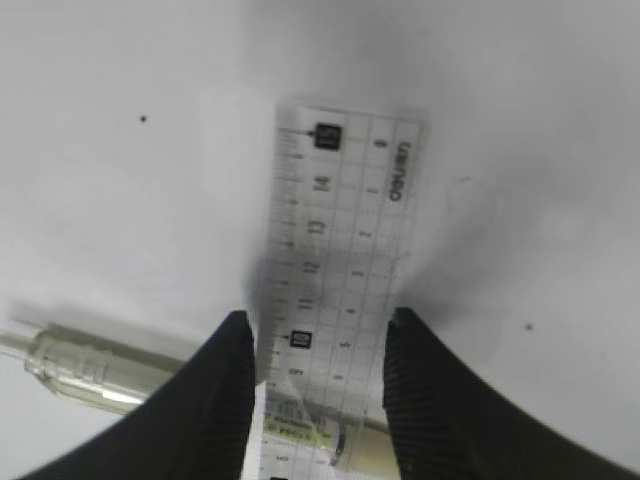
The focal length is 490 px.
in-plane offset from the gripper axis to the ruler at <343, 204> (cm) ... 0.6 to the right and 3.4 up
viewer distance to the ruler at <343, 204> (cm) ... 10.3
